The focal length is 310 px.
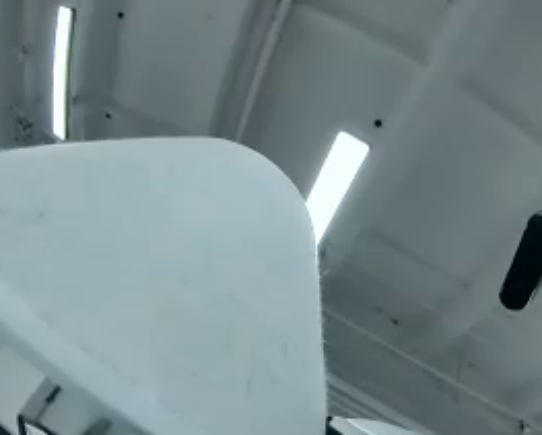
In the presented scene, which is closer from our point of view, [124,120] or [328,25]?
[328,25]

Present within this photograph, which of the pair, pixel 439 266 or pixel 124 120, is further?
pixel 124 120

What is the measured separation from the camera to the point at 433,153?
2319 mm

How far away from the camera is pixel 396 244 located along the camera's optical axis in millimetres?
2780

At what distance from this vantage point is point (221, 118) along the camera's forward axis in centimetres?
276.4

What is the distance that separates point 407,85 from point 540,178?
1330 mm

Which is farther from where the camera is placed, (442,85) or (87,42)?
(87,42)

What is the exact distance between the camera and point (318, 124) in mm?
2598

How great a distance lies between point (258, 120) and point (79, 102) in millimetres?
2062

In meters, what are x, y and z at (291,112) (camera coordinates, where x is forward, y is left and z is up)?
(2.643, -0.162, 0.901)

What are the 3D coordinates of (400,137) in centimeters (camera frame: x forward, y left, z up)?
(237.0, -102.4, 67.2)

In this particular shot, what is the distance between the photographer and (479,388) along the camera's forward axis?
9.859 feet

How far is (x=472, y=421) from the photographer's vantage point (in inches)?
106.65

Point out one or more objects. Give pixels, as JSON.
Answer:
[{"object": "shade", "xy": [132, 287]}]

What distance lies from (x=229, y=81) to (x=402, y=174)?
1.621 meters

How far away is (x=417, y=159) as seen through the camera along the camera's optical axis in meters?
2.392

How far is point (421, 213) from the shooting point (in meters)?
2.554

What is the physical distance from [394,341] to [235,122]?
2.925 meters
